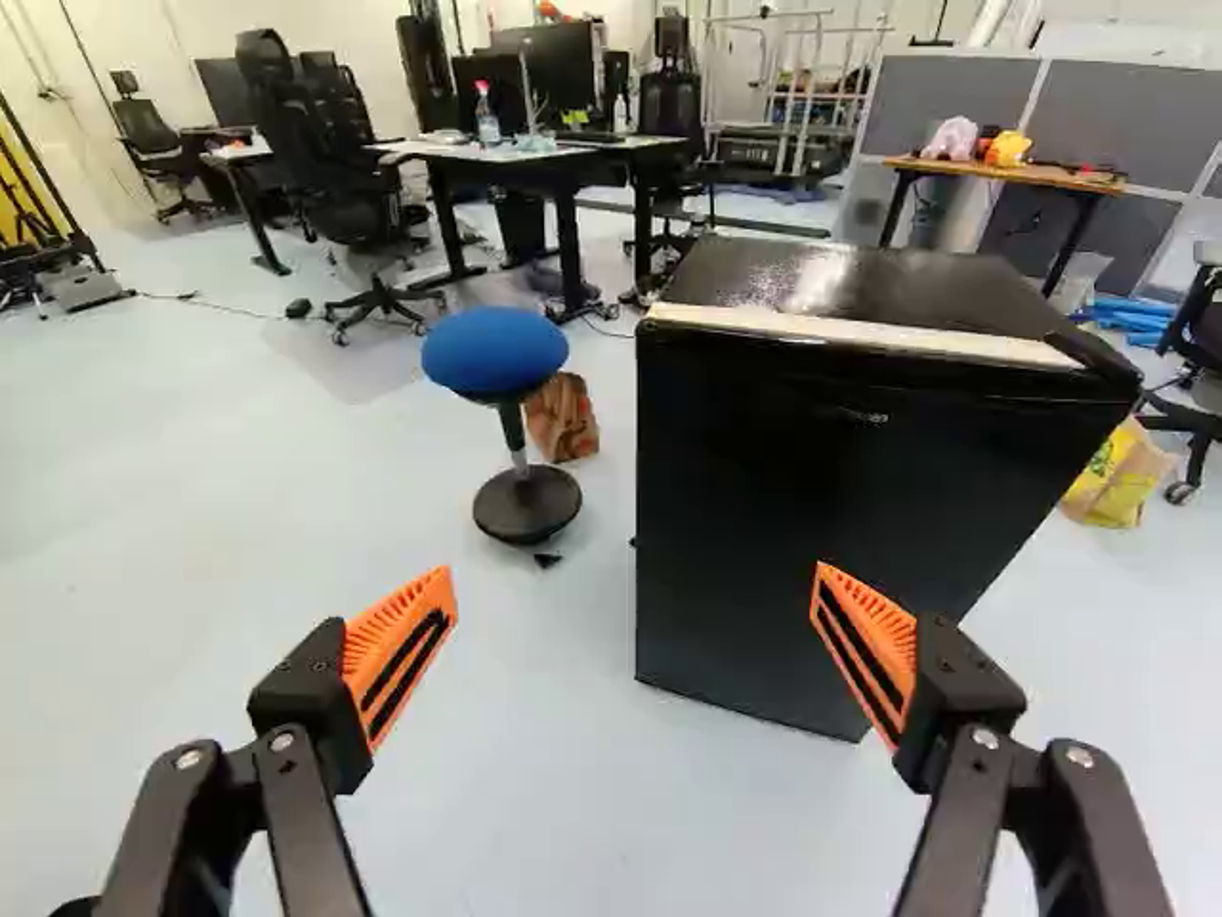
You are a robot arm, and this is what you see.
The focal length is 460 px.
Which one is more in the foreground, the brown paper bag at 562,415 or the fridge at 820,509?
the fridge
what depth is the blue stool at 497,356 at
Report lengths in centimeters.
89.4cm
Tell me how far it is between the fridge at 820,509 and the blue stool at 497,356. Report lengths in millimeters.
658mm
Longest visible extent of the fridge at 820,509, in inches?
36.5in
